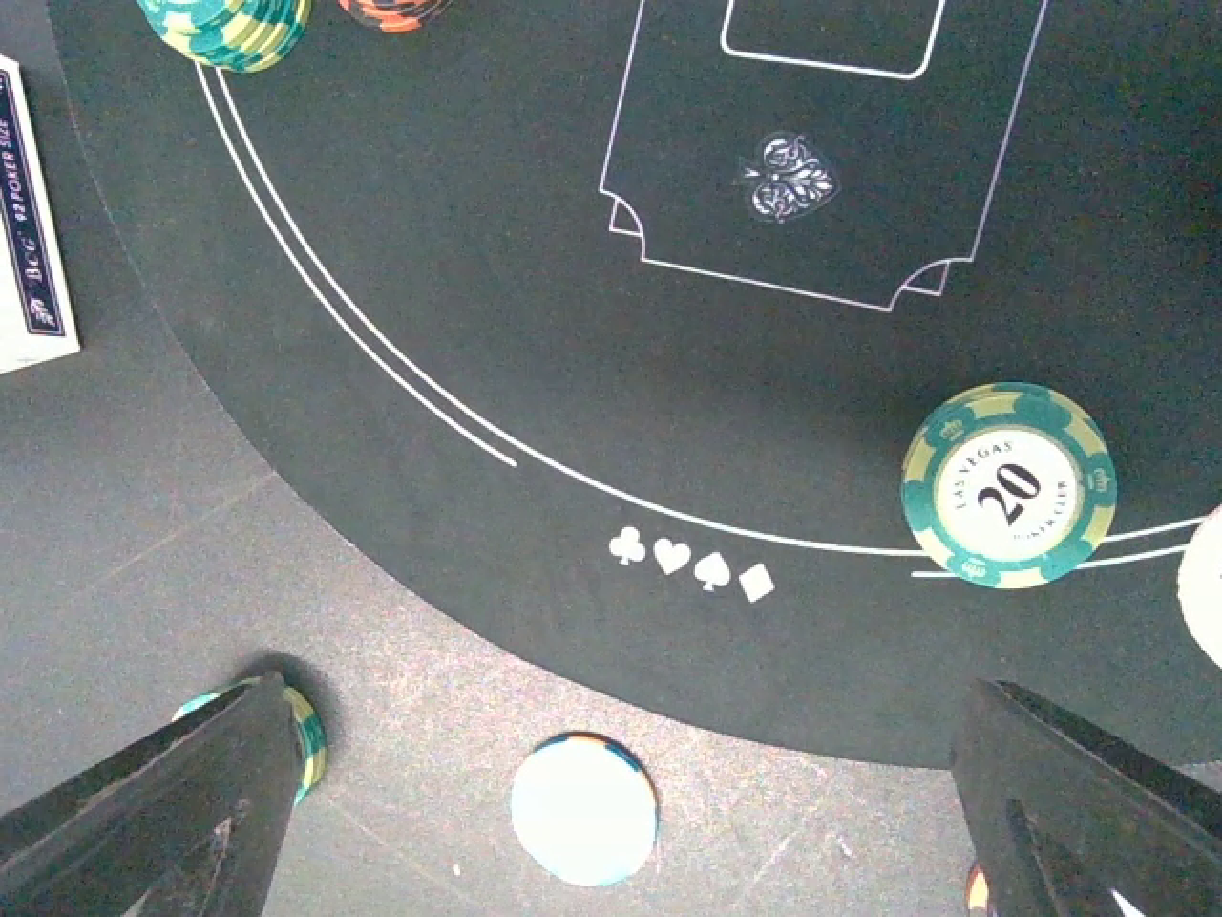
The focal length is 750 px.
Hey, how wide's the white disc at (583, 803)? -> 1.6 inches
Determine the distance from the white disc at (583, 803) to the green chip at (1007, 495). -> 5.0 inches
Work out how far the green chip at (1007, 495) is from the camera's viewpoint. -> 5.9 inches
